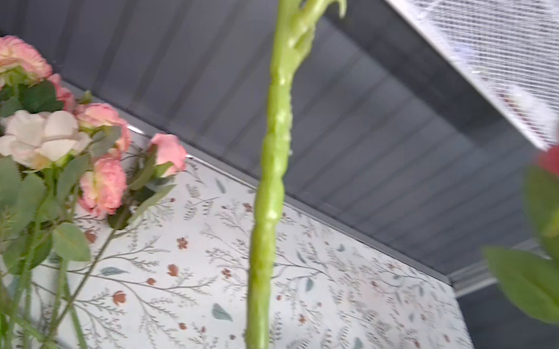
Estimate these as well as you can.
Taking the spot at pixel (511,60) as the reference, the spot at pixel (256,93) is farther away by 11.1cm.
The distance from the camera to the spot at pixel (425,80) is 53.5cm.
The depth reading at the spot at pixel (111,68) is 49.5cm.
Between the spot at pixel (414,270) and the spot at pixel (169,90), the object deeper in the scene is the spot at pixel (414,270).
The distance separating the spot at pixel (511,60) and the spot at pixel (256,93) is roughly 32.0cm.
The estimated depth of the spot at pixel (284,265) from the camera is 56.8cm.
